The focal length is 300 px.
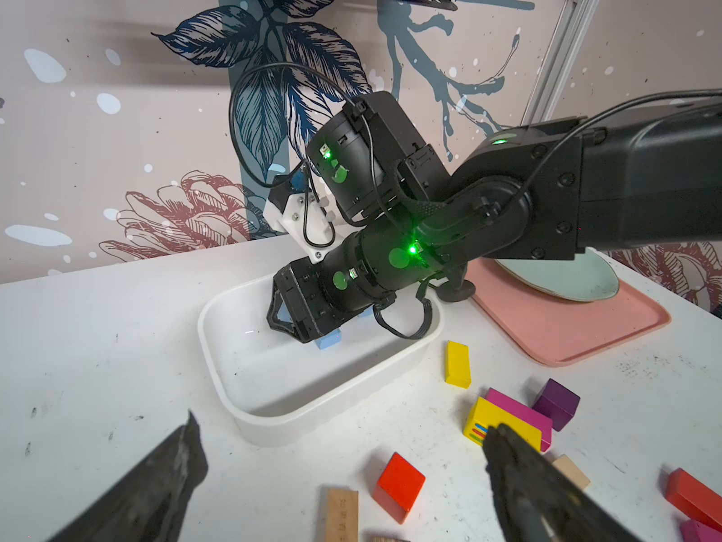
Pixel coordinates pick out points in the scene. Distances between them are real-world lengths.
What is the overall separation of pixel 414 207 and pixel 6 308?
1.648 feet

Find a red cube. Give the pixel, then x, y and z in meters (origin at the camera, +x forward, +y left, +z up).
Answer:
(399,485), at (0.242, -0.029, -0.155)

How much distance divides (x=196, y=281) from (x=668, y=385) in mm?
619

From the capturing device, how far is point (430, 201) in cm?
18.7

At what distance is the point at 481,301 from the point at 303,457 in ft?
1.017

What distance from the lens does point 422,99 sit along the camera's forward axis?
0.585m

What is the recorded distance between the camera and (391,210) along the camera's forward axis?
0.212 meters

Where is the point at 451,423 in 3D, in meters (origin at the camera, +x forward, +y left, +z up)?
(0.318, -0.091, -0.144)

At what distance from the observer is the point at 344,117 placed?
0.199 metres

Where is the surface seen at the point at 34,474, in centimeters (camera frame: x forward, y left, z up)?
(23.2, 26.6, -15.5)

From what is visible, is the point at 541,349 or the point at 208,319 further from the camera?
the point at 541,349

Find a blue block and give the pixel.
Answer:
(327,342)

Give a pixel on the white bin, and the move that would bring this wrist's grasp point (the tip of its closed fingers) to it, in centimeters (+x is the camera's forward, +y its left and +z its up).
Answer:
(275, 427), offset (13.9, 6.0, -6.5)

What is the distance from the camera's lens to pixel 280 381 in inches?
12.73

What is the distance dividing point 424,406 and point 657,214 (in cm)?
25.1

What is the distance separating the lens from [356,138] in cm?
20.1

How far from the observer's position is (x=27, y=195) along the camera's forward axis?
1.183 ft

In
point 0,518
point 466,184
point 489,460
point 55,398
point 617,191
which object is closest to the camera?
point 489,460

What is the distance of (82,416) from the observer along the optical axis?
27.0 cm

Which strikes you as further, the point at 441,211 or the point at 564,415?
the point at 564,415
